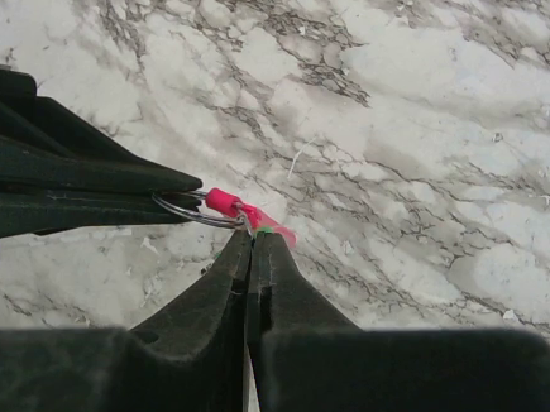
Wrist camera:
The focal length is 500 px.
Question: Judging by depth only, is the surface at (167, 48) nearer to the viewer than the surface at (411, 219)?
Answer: No.

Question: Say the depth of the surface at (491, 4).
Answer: 40.7 cm.

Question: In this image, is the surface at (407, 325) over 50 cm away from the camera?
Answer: No.

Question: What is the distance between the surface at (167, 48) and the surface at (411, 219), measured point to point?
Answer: 25.9 cm.

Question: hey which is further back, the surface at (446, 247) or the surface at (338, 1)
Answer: The surface at (338, 1).

